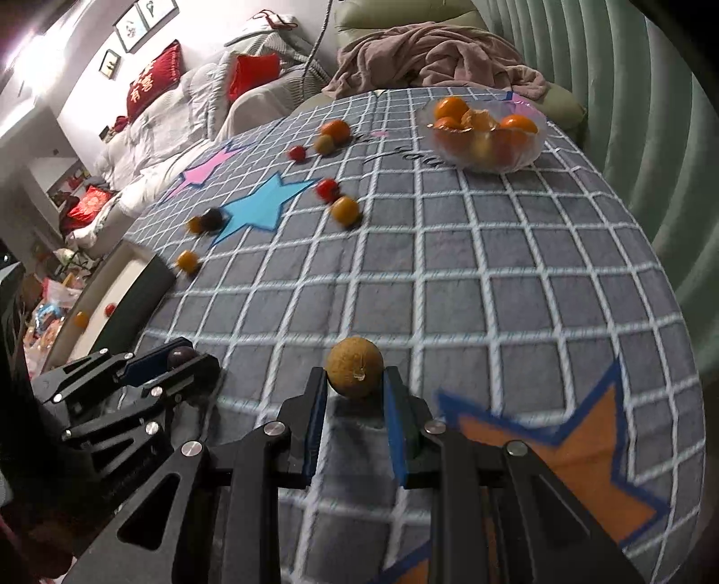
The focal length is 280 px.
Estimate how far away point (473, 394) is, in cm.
11.3
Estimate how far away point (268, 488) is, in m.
0.05
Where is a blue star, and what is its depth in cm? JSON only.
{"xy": [258, 210], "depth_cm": 26.1}
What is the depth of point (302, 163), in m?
0.30
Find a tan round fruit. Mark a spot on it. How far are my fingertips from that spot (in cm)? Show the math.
Where the fingertips would meet: pixel (355, 383), depth ~ 12.9 cm
Tan round fruit: pixel (355, 364), depth ~ 11.1 cm
Forward = object depth - fingertip depth = 11.1 - 12.9 = -1.8 cm
Right of the fingertips ~ 0.0 cm
Down from the fingertips ~ -1.3 cm
Distance = sqrt(forward**2 + right**2 + down**2) = sqrt((-1.8)**2 + 0.0**2 + (-1.3)**2) = 2.2 cm
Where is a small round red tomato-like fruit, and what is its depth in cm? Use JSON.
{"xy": [328, 187], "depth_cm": 21.9}
